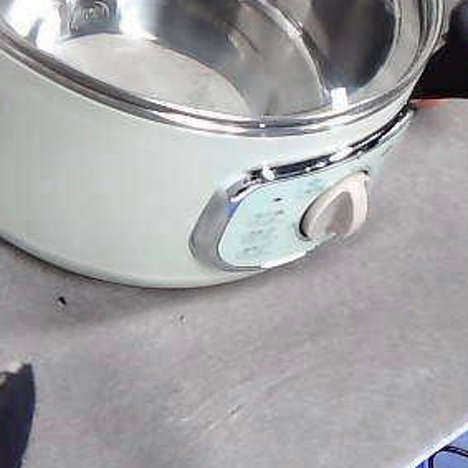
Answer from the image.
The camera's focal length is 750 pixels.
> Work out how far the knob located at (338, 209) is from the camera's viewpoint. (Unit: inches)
approx. 13.1 inches
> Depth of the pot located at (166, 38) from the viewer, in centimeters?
approx. 45.7 centimeters
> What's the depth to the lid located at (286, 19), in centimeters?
approx. 43.6 centimeters
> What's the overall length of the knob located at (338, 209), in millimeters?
approx. 37 millimeters
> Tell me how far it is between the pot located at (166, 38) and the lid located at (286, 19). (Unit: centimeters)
approx. 7.7 centimeters
